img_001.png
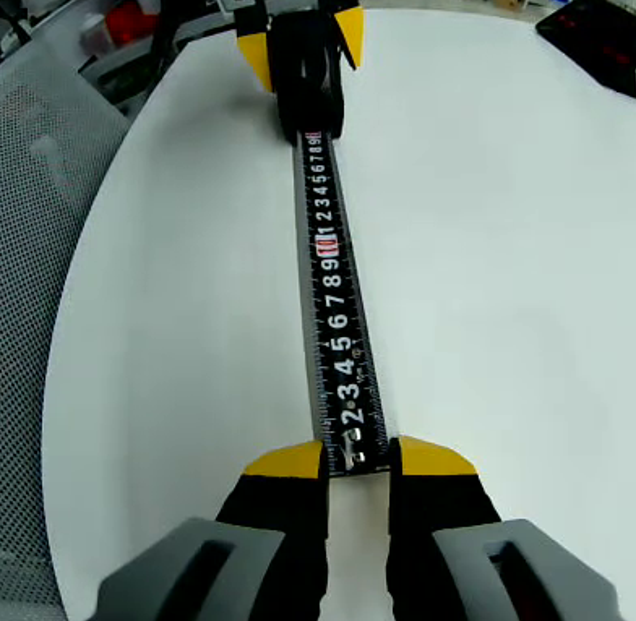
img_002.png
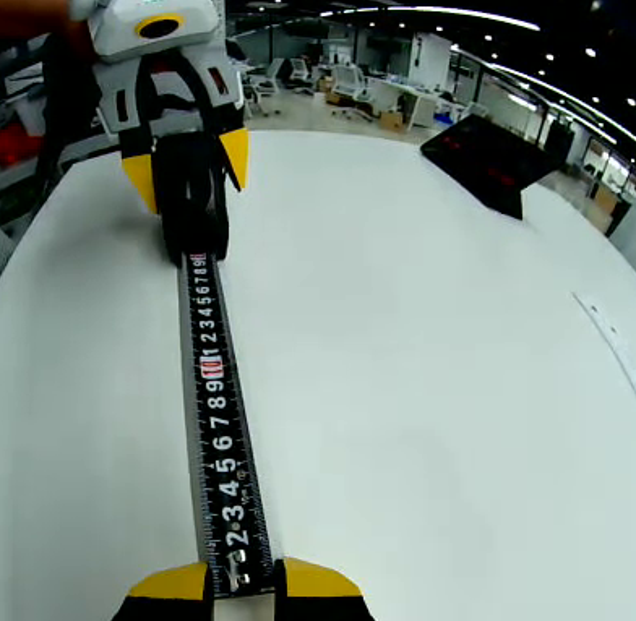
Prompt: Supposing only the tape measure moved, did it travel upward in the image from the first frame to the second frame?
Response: No

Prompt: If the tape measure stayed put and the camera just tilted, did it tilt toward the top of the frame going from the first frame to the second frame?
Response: Yes

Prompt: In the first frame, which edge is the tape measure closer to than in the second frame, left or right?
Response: Right

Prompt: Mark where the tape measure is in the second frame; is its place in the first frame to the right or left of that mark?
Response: Right

